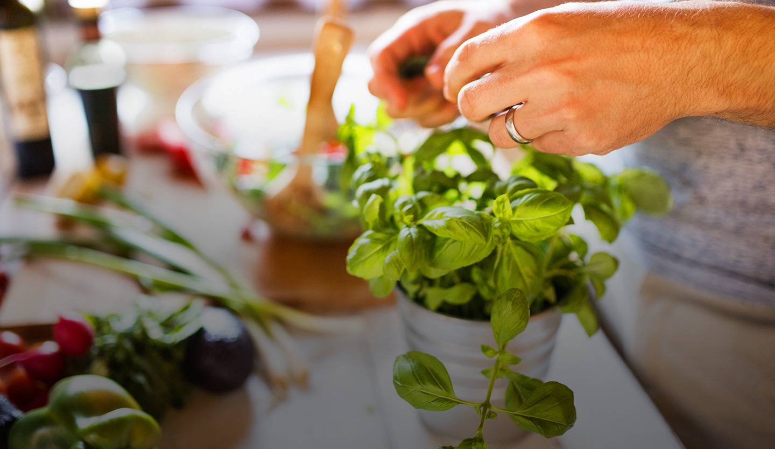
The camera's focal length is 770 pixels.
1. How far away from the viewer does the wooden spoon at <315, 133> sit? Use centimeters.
The wooden spoon at <315, 133> sits about 83.7 cm away.
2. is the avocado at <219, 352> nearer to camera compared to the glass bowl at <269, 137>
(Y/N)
Y
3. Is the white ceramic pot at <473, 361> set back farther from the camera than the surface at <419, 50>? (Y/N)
N
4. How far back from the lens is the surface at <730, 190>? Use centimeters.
About 69.5 cm from the camera.
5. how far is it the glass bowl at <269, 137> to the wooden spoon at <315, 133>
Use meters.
That's roughly 0.185 m.
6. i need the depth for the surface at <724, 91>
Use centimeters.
I'd say 56.3 cm.
